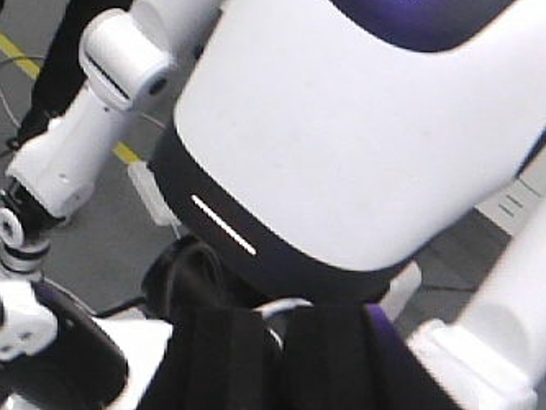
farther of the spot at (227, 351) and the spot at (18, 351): The spot at (18, 351).
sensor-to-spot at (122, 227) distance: 198.6 cm.
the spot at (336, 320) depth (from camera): 11.4 cm.
